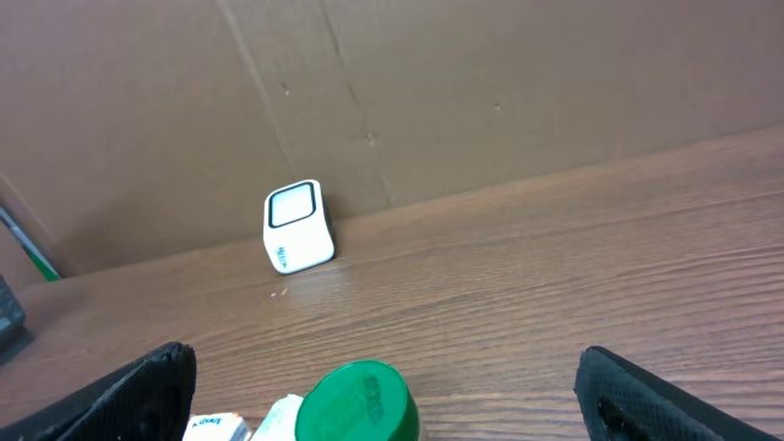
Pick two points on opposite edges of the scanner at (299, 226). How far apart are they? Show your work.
True size ~ 9.4 cm
Endpoints: (262, 236), (327, 219)
Apparent size = sqrt((327 - 262)**2 + (236 - 219)**2) = 67 px
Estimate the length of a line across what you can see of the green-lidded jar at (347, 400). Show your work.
True size ~ 6.6 cm
Endpoints: (303, 400), (413, 400)
Apparent size = 413 - 303 = 110 px
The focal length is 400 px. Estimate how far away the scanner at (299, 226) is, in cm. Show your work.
Depth = focal length * true size / apparent size = 400 * 9.4 / 67 = 56.1 cm
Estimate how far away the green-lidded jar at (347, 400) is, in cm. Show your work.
Depth = focal length * true size / apparent size = 400 * 6.6 / 110 = 24.0 cm
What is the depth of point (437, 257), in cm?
48.4
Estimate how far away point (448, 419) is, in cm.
28.8
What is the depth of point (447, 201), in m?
0.620
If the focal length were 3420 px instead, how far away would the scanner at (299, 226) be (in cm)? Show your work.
Depth = focal length * true size / apparent size = 3420 * 9.4 / 67 = 479.8 cm
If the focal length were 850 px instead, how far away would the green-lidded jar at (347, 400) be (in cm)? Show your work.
Depth = focal length * true size / apparent size = 850 * 6.6 / 110 = 51.0 cm
